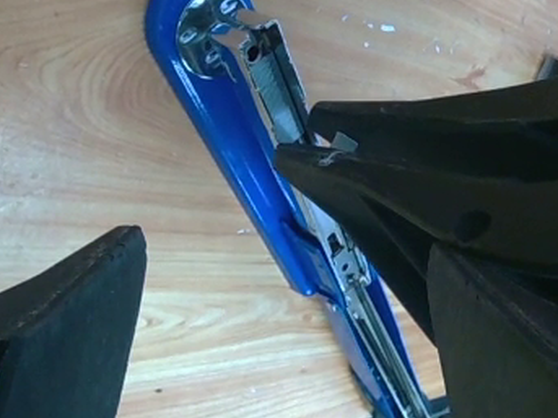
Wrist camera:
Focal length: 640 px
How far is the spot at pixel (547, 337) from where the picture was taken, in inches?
It's roughly 3.5 in from the lens.
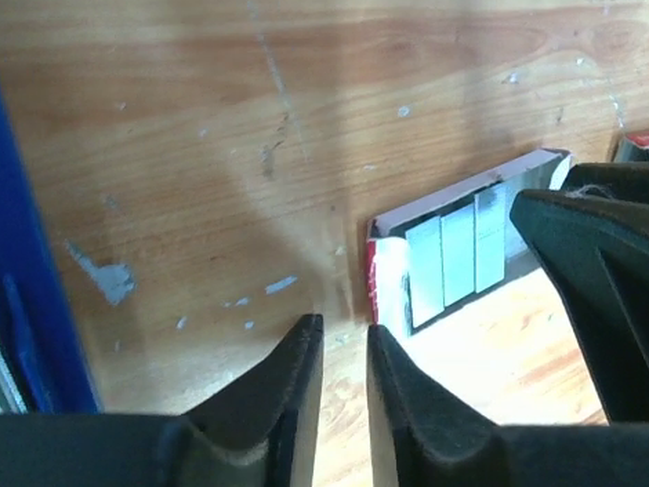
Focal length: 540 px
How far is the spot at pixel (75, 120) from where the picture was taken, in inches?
It's roughly 4.0 in from the lens.
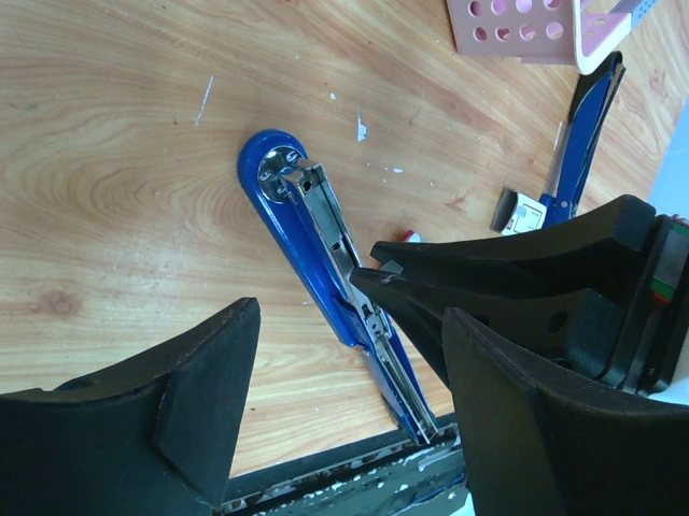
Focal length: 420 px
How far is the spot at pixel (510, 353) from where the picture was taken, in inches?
It's roughly 3.9 in from the lens.
